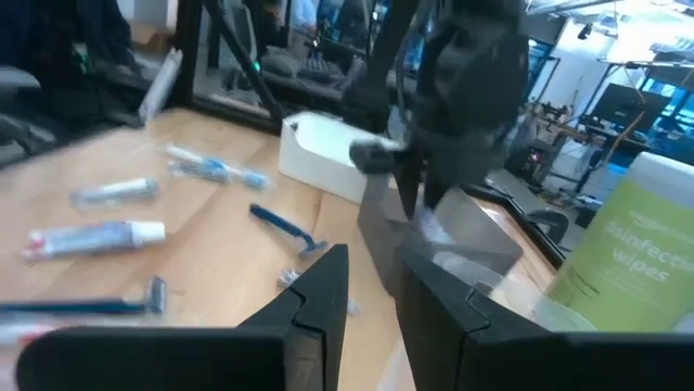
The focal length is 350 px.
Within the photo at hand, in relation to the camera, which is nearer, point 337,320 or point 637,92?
point 337,320

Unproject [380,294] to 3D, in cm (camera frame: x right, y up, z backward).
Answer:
(3.8, -10.3, -37.2)

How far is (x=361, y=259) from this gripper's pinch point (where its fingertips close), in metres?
0.32

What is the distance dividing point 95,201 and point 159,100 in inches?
13.58

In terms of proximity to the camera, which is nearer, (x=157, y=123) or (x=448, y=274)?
(x=448, y=274)

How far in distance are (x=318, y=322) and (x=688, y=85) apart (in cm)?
531.7

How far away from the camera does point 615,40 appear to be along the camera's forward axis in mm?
4112

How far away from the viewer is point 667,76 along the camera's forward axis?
151.99 inches

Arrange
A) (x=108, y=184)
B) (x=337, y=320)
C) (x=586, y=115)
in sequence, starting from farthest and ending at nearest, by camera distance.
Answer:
(x=586, y=115) → (x=108, y=184) → (x=337, y=320)

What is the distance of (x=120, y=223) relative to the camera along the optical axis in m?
0.32

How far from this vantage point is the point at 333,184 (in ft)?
1.80

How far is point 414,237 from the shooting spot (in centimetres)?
33.9

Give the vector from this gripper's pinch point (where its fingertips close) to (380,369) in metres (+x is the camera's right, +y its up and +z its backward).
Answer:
(0.019, -0.122, -0.177)

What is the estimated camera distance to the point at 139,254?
1.048ft

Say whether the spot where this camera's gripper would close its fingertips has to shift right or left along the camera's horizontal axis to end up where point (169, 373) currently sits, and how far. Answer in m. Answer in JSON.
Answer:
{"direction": "left", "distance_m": 0.028}

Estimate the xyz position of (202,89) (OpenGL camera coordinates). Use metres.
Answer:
(-0.318, 0.242, -0.788)

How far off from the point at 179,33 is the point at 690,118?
16.071 ft

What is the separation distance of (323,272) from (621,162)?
4.98 metres

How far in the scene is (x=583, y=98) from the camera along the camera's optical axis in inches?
167.88

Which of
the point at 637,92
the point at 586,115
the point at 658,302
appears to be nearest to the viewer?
the point at 658,302

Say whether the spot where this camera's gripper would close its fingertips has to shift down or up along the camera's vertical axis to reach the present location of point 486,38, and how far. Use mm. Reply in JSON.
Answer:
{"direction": "up", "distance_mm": 145}

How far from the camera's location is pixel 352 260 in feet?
1.36

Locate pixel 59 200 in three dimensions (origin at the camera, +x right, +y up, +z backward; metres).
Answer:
(-0.287, -0.003, -0.352)

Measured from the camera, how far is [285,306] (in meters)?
0.07

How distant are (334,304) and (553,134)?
5.15m

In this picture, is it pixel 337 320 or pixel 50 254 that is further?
pixel 50 254

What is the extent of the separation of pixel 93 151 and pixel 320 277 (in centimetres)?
50.3
